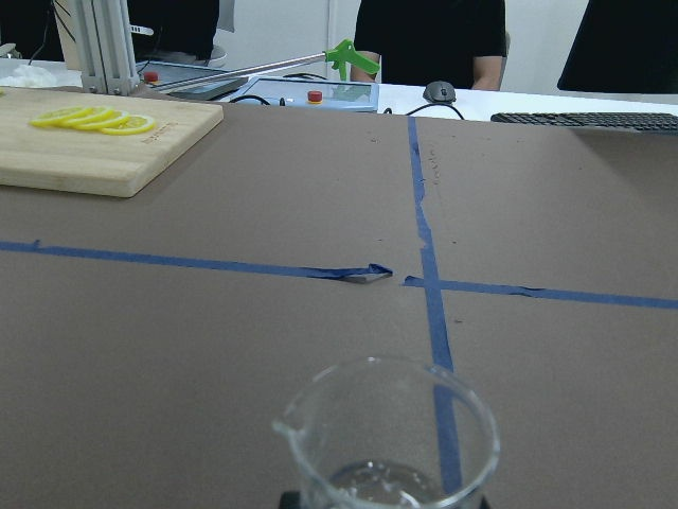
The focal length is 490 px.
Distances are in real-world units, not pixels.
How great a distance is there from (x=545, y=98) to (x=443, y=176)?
949 mm

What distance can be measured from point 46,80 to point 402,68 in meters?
0.967

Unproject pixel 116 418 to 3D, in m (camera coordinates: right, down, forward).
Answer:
(-0.098, 0.072, 0.214)

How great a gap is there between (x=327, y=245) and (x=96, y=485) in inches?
8.26

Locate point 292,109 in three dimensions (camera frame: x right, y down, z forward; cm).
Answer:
(-6.3, -19.2, 65.7)

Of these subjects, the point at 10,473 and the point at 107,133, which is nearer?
the point at 10,473

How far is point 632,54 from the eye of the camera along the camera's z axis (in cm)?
67.4

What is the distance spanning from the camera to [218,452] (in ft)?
0.665

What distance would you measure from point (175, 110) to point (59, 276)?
31.3 centimetres

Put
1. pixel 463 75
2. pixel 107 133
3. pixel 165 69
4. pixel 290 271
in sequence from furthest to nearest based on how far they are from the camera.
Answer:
pixel 463 75 → pixel 165 69 → pixel 107 133 → pixel 290 271

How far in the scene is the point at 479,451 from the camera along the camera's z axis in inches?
8.12

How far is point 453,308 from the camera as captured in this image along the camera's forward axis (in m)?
0.297

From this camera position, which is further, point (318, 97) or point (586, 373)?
point (318, 97)

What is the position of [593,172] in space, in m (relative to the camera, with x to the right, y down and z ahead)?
(0.267, -0.085, 0.516)

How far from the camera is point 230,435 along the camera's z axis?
8.28 inches

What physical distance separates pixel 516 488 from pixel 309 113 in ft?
1.775

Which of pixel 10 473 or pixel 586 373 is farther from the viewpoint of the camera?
pixel 586 373

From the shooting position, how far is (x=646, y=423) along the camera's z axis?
22.8cm

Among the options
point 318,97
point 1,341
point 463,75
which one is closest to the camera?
point 1,341

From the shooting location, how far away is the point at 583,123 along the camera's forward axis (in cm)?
98.9

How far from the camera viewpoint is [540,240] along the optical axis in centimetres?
37.9

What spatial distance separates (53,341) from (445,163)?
1.287 ft

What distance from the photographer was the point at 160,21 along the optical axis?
146.6 cm
